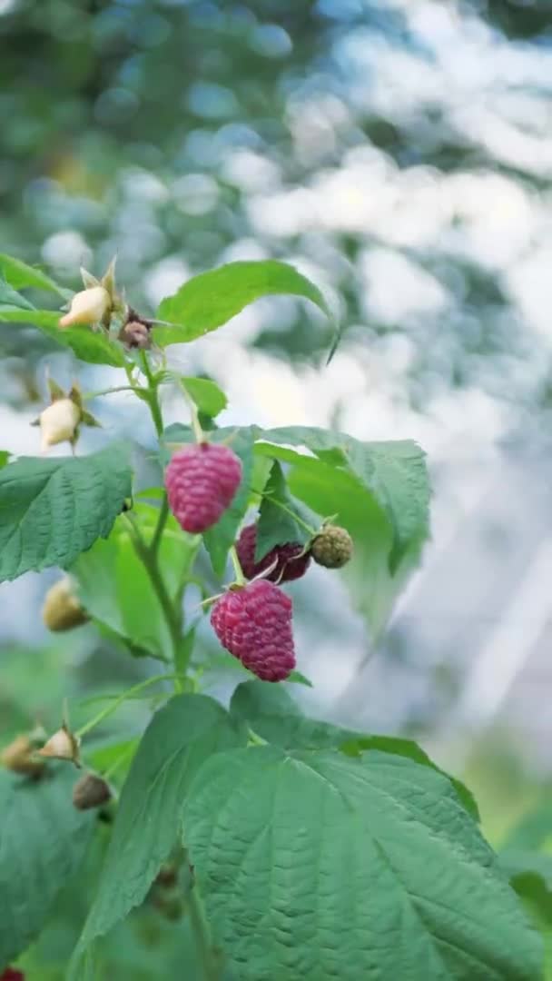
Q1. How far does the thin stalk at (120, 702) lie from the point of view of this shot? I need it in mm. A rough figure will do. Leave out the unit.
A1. 445

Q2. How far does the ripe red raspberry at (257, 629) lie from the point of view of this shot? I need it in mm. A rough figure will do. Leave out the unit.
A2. 389

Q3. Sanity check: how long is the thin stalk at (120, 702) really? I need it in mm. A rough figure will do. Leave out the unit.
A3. 27

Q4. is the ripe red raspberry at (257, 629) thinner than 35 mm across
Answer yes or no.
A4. Yes

